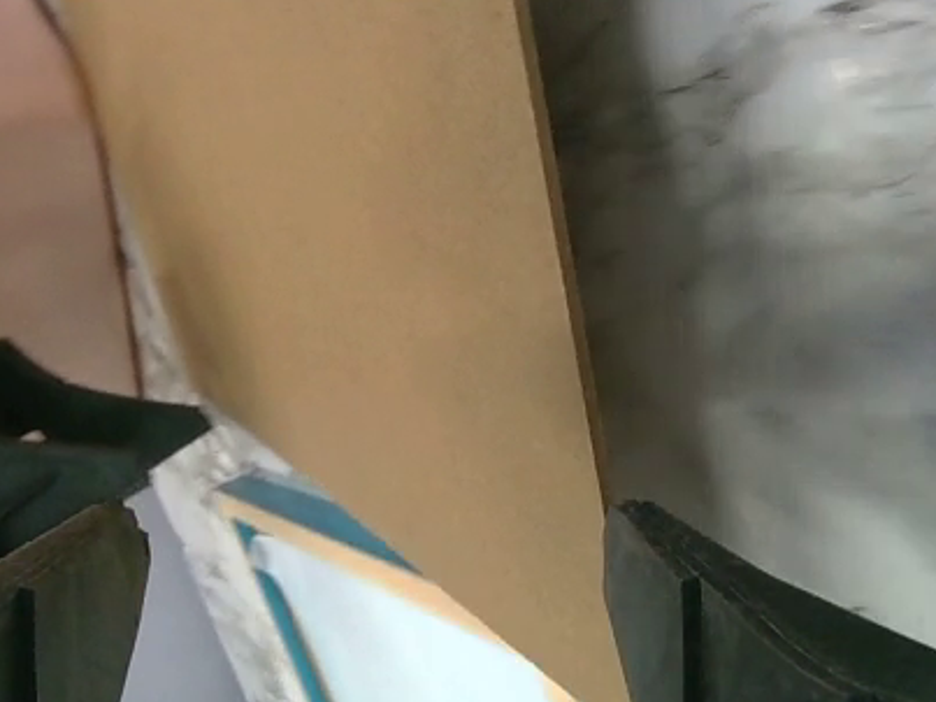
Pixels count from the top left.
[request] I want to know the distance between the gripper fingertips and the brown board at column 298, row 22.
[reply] ~127 mm
